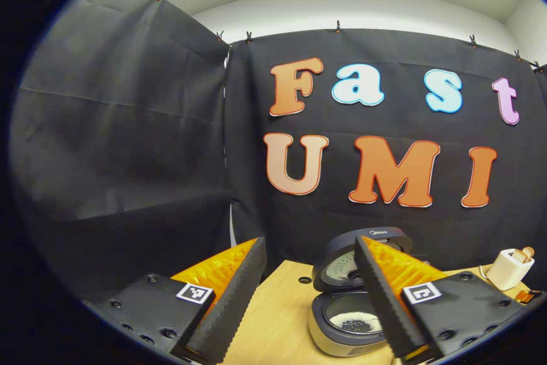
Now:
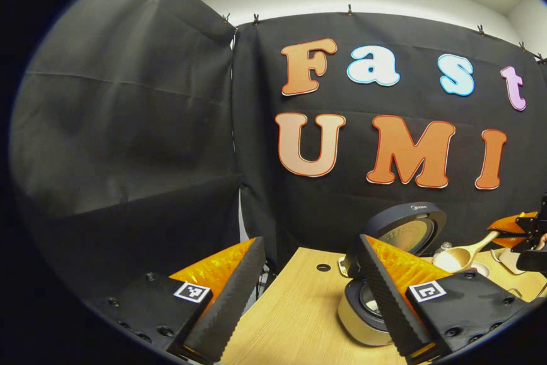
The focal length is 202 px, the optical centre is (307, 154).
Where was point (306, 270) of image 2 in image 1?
[287, 282]
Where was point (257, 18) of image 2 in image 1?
[249, 36]
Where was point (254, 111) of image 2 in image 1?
[245, 129]
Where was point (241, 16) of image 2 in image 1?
[235, 33]
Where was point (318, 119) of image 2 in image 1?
[303, 140]
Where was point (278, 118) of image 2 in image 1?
[266, 138]
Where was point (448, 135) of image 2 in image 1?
[433, 154]
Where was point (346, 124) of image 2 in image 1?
[329, 145]
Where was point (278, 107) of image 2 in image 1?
[266, 126]
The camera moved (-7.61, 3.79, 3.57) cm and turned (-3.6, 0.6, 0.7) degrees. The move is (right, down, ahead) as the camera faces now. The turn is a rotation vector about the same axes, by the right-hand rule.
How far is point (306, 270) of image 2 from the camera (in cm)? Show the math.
Match in image 1: (287, 282)
Lens distortion: too large to triangulate
Estimated depth ≈ 66.3 cm
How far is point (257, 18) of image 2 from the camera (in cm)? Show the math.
Match in image 1: (249, 36)
Lens distortion: too large to triangulate
Estimated depth ≈ 91.5 cm
